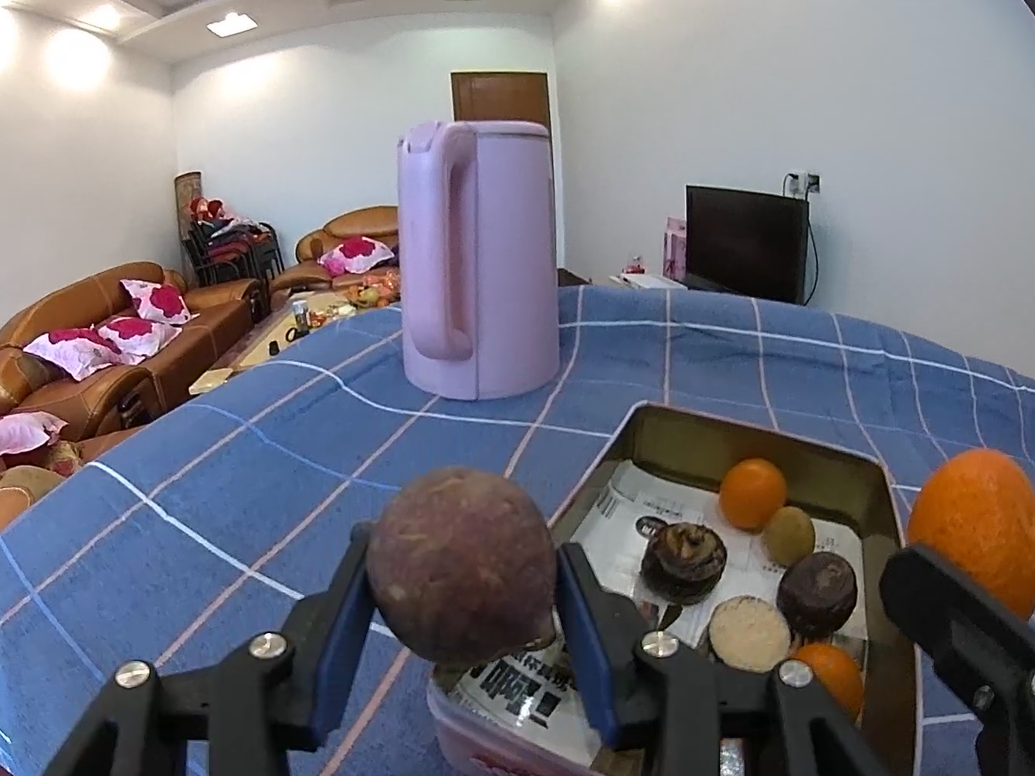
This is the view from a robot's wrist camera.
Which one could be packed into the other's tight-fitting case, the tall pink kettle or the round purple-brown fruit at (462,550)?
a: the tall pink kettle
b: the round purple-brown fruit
b

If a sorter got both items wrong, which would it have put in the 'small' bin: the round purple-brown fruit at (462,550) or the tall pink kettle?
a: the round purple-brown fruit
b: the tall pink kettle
b

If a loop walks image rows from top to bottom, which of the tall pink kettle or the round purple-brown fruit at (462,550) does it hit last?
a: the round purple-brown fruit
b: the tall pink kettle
a

